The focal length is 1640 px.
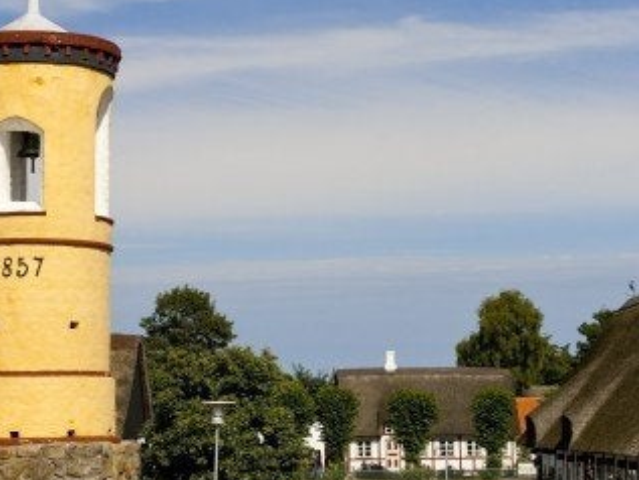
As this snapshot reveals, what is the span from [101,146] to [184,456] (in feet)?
61.8

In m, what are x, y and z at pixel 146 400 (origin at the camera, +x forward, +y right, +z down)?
(47.29, -5.01, 4.63)

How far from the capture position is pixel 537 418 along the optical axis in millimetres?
41025

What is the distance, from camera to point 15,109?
19.5m

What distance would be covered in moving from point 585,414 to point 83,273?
56.3 feet

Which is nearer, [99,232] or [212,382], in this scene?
[99,232]

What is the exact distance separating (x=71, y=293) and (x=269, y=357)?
22.8 meters

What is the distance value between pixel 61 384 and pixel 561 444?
19.2 metres

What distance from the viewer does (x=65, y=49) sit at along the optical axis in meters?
19.5

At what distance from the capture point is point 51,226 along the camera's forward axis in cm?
1949

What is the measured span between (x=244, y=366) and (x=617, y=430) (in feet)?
45.7

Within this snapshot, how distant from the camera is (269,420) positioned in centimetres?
4053

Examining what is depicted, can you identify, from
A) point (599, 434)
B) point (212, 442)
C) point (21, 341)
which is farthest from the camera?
point (212, 442)

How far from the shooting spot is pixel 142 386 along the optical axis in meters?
47.4

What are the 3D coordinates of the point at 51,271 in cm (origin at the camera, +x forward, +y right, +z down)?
(1943, -319, 37)

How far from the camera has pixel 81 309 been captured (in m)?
19.6

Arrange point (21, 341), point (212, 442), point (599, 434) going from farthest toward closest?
point (212, 442), point (599, 434), point (21, 341)

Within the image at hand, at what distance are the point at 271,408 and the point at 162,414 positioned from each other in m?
2.75

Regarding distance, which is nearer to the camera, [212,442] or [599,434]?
[599,434]

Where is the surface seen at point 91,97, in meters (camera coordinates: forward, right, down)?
(19.83, -2.76, -1.72)

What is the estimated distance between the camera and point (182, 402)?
40.5 meters

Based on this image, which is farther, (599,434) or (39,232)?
(599,434)

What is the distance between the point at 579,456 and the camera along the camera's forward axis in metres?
35.3
